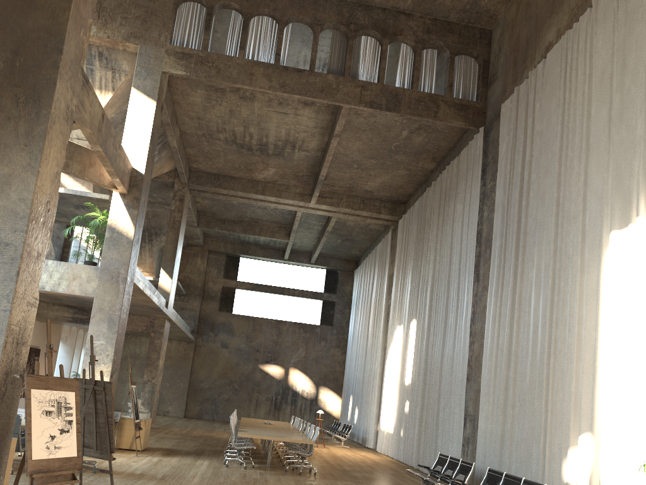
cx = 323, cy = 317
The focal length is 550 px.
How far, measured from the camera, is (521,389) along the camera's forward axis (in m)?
10.0

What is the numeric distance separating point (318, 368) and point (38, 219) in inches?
951

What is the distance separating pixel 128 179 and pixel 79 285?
2.63 m

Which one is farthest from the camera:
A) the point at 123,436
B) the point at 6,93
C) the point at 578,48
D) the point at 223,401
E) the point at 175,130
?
the point at 223,401

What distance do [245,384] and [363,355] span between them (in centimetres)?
745

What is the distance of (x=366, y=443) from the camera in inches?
843

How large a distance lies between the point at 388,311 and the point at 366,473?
9329mm

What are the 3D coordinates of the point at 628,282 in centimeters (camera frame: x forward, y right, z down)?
(745, 411, -47)

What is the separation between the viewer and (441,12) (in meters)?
14.0

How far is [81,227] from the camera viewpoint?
2245cm

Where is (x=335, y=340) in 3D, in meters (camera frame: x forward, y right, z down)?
(29.77, 0.66, 1.21)

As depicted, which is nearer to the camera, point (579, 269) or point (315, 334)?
point (579, 269)

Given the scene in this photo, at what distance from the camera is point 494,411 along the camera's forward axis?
11.0 m

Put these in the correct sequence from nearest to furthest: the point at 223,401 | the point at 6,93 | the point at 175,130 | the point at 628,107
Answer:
the point at 6,93 < the point at 628,107 < the point at 175,130 < the point at 223,401

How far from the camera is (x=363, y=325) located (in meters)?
25.5

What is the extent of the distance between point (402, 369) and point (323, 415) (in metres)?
12.0

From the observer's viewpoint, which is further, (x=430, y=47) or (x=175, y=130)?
(x=175, y=130)

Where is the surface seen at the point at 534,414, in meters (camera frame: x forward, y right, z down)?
(9.50, 3.62, 1.66)

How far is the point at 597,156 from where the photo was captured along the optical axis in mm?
8582

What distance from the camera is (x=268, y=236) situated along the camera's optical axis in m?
25.9

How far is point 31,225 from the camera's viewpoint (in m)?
5.55

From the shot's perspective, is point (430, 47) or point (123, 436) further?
point (430, 47)

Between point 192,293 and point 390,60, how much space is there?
15.2 m
